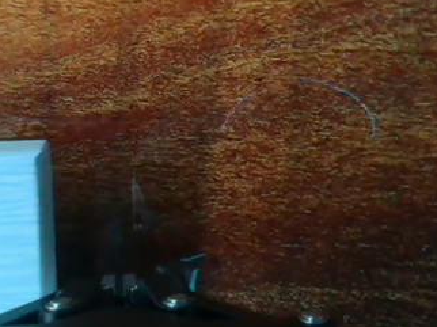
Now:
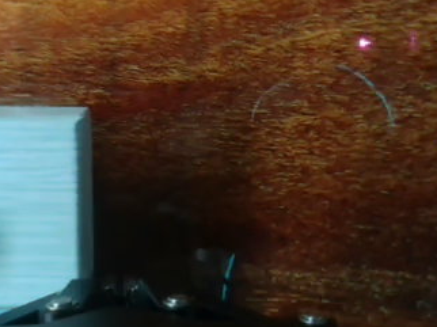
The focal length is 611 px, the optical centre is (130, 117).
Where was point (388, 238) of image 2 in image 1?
[314, 255]
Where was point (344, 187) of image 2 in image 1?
[270, 208]
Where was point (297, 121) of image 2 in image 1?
[224, 146]
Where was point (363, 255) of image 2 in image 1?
[291, 273]
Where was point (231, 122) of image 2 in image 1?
[163, 149]
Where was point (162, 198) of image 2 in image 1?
[100, 226]
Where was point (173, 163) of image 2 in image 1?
[109, 191]
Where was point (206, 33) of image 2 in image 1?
[137, 65]
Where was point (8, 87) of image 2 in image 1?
out of view
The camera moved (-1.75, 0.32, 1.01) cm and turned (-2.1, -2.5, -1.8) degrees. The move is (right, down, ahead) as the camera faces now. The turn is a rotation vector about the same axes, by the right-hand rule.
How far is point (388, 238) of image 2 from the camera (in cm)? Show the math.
In image 1: (314, 255)
Lens distortion: small
Without the rotation = (314, 255) rotated by (2.1, 2.5, 1.8) degrees = (338, 240)
Disparity in x = 338 - 388 = -50 px
Pixels from centre = 338 - 130 = 208 px
Depth = (focal length × move right - pixels from centre × move ahead) / disparity = (611 × (-1.75) - 208 × 1.01) / (-50) = (-1069.25 - 210.08) / (-50) = -1279.33 / (-50) = 25.6 cm
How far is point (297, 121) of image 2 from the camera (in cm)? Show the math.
In image 1: (224, 146)
Lens distortion: small
Without the rotation = (224, 146) rotated by (2.1, 2.5, 1.8) degrees = (251, 127)
Disparity in x = 251 - 297 = -46 px
Pixels from centre = 251 - 130 = 121 px
Depth = (focal length × move right - pixels from centre × move ahead) / disparity = (611 × (-1.75) - 121 × 1.01) / (-46) = (-1069.25 - 122.21) / (-46) = -1191.46 / (-46) = 25.9 cm
